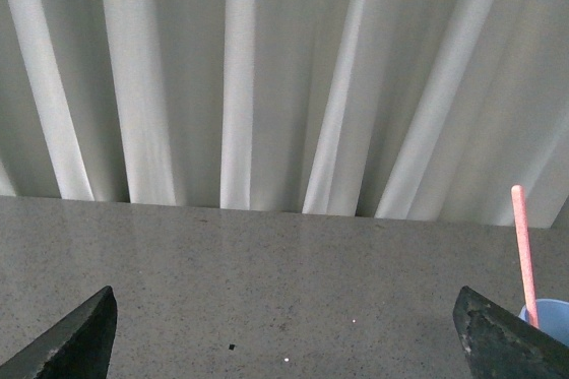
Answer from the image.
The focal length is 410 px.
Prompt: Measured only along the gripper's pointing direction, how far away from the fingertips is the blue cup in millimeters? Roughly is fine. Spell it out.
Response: one hundred ninety millimetres

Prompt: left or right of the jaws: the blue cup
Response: right

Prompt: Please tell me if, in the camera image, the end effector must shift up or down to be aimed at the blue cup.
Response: down

